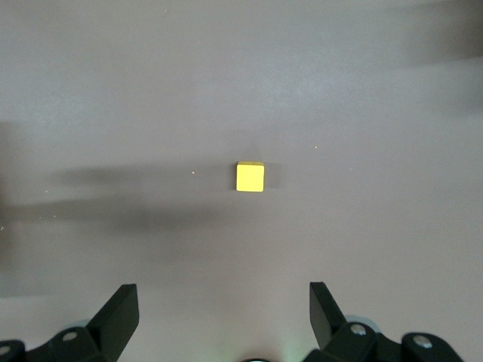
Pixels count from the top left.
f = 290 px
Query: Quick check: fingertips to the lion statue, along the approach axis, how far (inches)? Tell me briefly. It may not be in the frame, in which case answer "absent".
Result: absent
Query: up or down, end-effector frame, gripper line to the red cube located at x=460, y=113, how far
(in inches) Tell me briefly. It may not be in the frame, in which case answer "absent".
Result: absent
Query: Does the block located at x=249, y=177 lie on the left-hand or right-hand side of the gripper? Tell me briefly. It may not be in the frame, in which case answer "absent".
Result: That's right.
